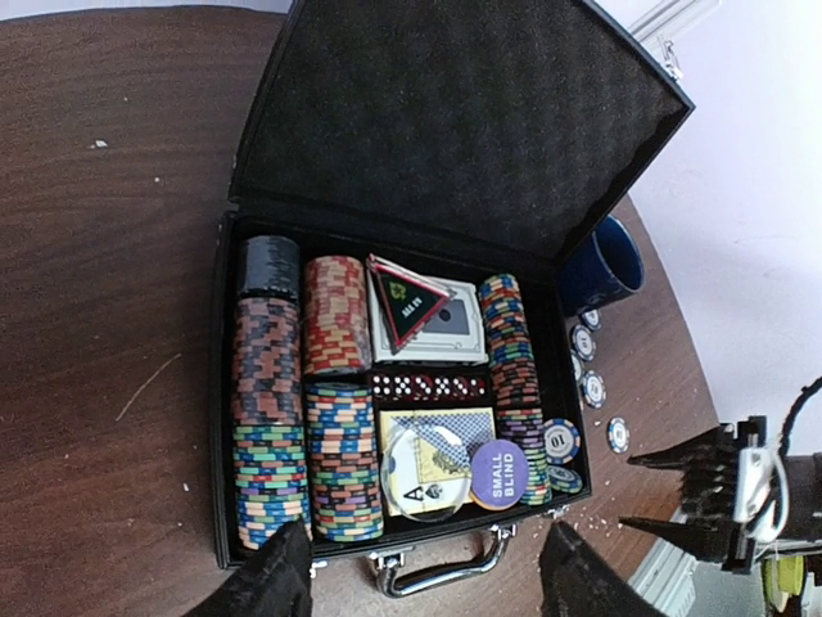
Query: Suppose a half-photo thumbnail must exclude the blue cup. Which half, left or right, should it show? Return JSON.
Result: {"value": "left"}
Query: Where should a robot be, right or left of the blue cup, to push it away from the side edge of the picture it's nearest? Return JSON.
Result: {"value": "right"}
